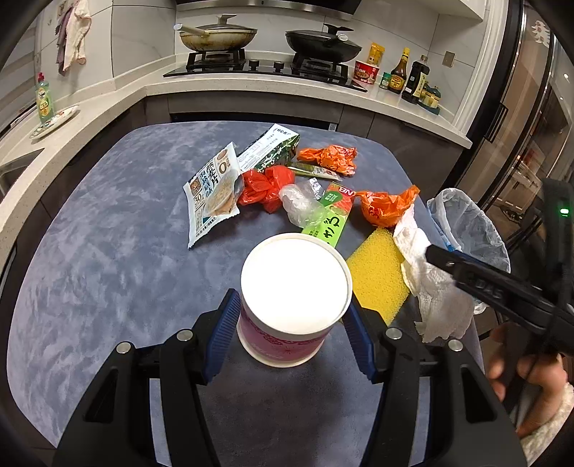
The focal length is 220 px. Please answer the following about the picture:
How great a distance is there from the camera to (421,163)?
0.814 meters

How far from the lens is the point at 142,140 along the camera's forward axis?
400mm

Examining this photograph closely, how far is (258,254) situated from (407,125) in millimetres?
836

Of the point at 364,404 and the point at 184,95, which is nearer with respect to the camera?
the point at 364,404

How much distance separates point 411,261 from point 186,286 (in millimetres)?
244

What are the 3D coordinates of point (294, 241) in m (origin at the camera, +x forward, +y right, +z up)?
(0.111, 0.004, -0.004)

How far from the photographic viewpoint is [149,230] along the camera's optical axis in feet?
0.814

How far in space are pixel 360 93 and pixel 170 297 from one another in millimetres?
797

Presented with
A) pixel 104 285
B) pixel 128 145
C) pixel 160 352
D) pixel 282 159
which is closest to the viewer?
pixel 160 352

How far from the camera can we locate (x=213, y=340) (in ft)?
0.239

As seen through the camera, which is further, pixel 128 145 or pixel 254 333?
pixel 128 145

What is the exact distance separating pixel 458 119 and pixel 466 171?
10.84 inches

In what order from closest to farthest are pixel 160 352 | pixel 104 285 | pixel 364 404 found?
pixel 160 352
pixel 364 404
pixel 104 285

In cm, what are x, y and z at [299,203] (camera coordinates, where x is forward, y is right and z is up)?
(25.4, 1.5, 3.5)

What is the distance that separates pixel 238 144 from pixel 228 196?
21.9cm

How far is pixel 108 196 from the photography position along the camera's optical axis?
0.912 feet

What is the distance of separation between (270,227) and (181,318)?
0.150 metres

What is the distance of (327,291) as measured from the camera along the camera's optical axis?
0.097m

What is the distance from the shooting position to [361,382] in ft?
0.548

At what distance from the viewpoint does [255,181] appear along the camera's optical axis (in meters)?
0.243

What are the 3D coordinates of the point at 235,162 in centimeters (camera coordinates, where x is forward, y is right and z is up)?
(24.2, -5.9, 8.2)

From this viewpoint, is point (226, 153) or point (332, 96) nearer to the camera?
point (226, 153)

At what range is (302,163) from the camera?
36.2cm
